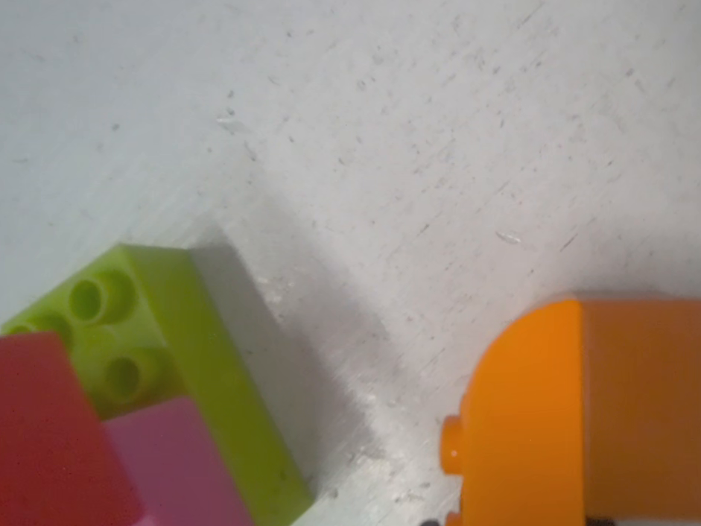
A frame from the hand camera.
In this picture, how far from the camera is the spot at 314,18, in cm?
About 11.6 cm

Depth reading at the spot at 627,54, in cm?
About 9.1 cm

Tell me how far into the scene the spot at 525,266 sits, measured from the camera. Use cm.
About 9.9 cm

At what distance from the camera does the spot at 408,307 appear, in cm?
About 10.8 cm

